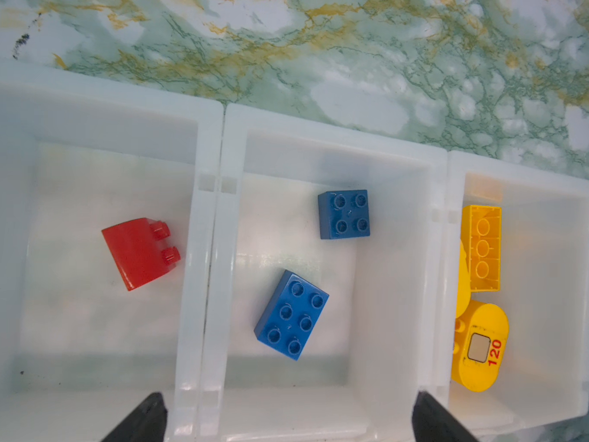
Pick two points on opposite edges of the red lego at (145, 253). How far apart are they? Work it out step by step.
Actual size ≈ 3.2 cm
Edges: (131, 220), (156, 278)
Size in pixels = √((156 - 131)² + (278 - 220)²) = 63 px
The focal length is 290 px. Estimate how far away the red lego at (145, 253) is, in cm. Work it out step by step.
Depth = focal length × actual size / size in pixels = 290 × 3.2 / 63 = 14.7 cm
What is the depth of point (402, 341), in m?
0.165
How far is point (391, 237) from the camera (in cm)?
18.5
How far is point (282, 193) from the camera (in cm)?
21.5
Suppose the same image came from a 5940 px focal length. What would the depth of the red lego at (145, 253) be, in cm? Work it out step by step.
Depth = focal length × actual size / size in pixels = 5940 × 3.2 / 63 = 301.7 cm
